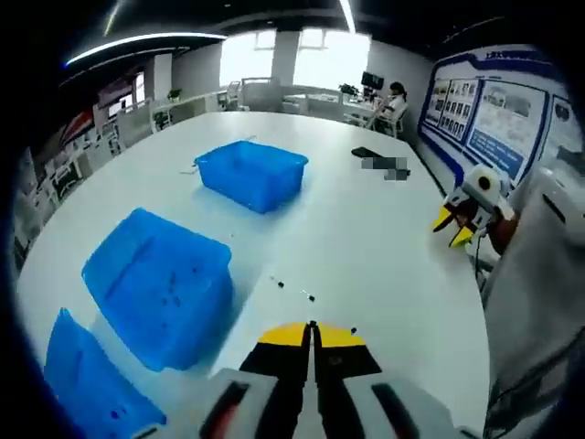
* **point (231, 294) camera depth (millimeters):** 179
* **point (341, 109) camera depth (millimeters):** 1742
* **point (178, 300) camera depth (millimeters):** 161
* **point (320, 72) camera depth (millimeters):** 3203
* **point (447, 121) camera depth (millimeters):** 2140
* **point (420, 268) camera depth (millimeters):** 235
